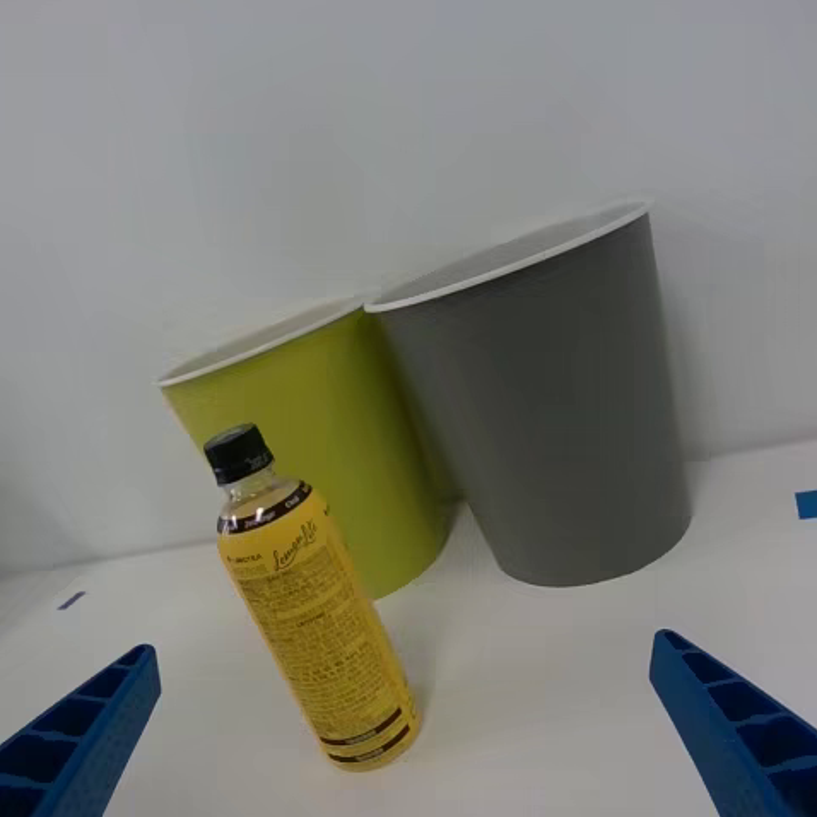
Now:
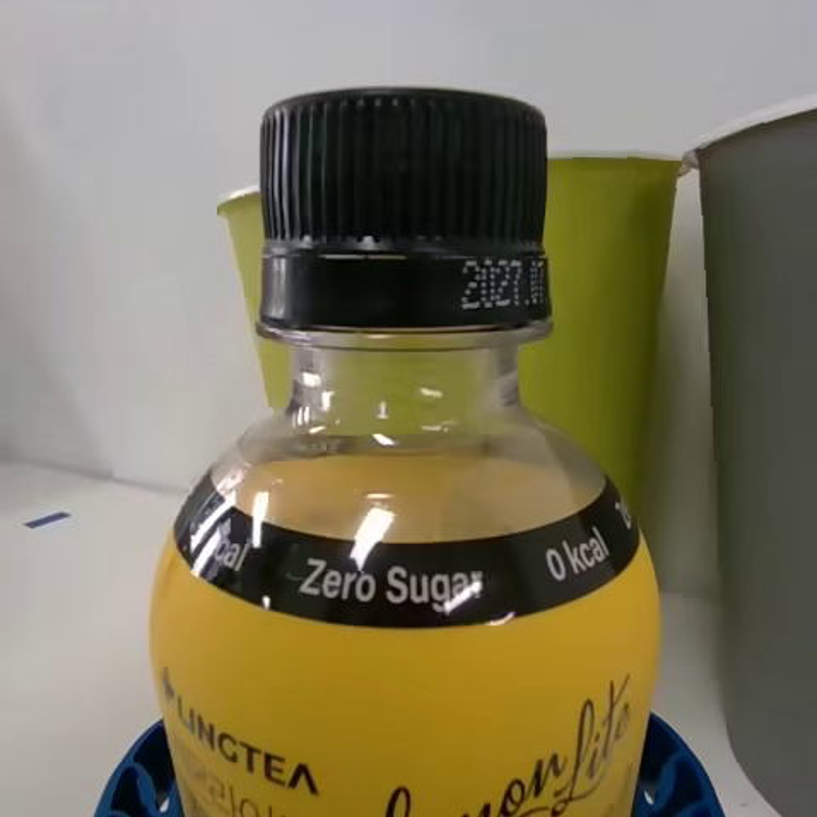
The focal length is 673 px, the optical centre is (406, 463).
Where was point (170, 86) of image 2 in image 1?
[63, 287]
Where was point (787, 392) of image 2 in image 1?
[427, 402]
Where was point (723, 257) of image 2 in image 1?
[391, 350]
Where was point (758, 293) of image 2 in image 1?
[403, 366]
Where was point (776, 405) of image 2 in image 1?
[427, 407]
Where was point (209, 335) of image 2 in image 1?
[143, 437]
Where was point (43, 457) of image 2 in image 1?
[36, 564]
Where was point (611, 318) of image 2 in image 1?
[361, 383]
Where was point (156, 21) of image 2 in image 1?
[40, 250]
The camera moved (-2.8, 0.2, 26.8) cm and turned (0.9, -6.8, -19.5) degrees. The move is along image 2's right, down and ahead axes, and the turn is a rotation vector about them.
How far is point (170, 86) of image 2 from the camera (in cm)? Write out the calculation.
In image 1: (63, 287)
Lens distortion: small
Without the rotation = (63, 287) rotated by (-0.9, 6.8, 19.5) degrees = (229, 220)
Parallax in y = 220 - 86 = 134 px
Pixels from centre = 220 - 463 = -243 px
Depth = (focal length × move down - pixels from centre × move ahead) / parallax = (673 × 0.2 - (-243) × 26.8) / 134 = (134.6 - (-6512.4)) / 134 = 6647 / 134 = 49.6 cm
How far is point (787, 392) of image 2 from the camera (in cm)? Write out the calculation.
In image 1: (427, 402)
Lens distortion: small
Without the rotation = (427, 402) rotated by (-0.9, 6.8, 19.5) degrees = (524, 436)
Parallax in x = 524 - 787 = -263 px
Pixels from centre = 524 - 406 = 118 px
Depth = (focal length × move right - pixels from centre × move ahead) / parallax = (673 × (-2.8) - 118 × 26.8) / (-263) = (-1884.4 - 3162.4) / (-263) = -5046.8 / (-263) = 19.2 cm
